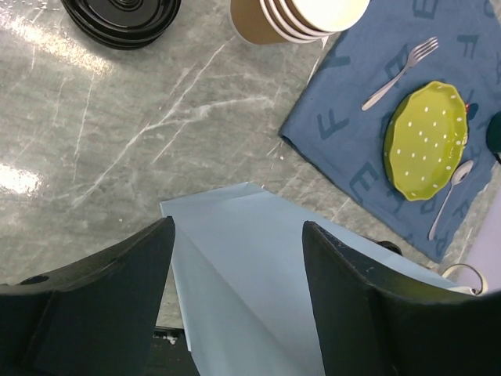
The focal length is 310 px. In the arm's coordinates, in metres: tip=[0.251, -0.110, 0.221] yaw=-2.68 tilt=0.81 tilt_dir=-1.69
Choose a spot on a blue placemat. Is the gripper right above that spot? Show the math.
Blue placemat: pixel (340, 137)
Going straight down, the gripper lands at: (147, 166)
Offset right in the image ≈ 0.261 m
Offset up in the image ≈ 0.026 m
Image right, in the arm's axes = (cos(yaw), sin(yaw)) = (cos(-2.68), sin(-2.68)) = (-0.895, -0.445)
Image up, in the arm's axes = (-sin(yaw), cos(yaw)) = (0.445, -0.895)
Move = offset right · image right + offset up · image up = 0.261 · (-0.895, -0.445) + 0.026 · (0.445, -0.895) = (-0.222, -0.139) m
Goal = tip + move = (0.251, -0.110) + (-0.222, -0.139) = (0.029, -0.249) m
Distance to move = √((-0.222)² + (-0.139)²) = 0.262 m
Lined up (within 0.02 m)? 0.262 ≥ 0.02, so no
